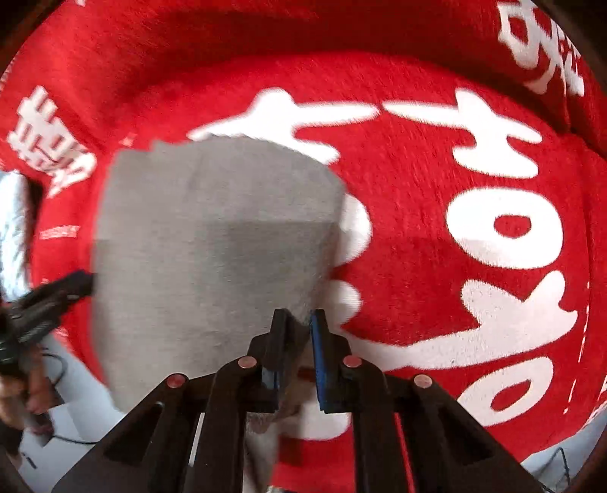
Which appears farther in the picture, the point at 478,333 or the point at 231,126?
the point at 231,126

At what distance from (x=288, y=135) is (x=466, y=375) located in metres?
0.25

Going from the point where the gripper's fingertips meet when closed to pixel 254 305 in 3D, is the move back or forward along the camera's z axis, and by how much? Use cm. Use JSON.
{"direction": "forward", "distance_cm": 3.4}

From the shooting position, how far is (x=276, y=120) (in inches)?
7.61

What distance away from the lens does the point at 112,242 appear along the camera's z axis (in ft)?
0.64

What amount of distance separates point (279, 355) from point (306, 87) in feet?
0.75

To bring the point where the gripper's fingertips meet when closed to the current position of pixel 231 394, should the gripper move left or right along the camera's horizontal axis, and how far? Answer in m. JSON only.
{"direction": "left", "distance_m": 0.022}

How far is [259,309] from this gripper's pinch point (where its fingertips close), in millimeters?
44

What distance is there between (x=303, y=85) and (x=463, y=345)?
0.27m

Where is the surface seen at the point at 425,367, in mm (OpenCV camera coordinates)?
(89, 79, 136)

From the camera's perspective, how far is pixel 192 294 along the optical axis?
17.2cm

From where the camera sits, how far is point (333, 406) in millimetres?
65

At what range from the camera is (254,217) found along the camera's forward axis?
0.17 m

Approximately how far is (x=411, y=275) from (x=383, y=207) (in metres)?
0.05

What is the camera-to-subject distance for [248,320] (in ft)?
0.53

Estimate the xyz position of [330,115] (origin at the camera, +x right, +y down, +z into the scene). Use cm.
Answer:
(2.7, -12.5, 18.0)

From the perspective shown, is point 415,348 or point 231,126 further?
point 231,126

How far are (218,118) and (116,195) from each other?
149mm

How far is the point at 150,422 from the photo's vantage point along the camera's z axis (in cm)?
4.9

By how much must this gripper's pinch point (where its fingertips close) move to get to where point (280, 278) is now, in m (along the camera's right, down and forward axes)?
(-0.015, -0.021, 0.031)

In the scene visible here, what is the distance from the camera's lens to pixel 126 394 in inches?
6.85

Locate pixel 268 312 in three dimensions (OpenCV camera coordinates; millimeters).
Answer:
(-22, 39, 159)

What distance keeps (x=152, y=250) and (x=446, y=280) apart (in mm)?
241

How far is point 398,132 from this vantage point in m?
0.16
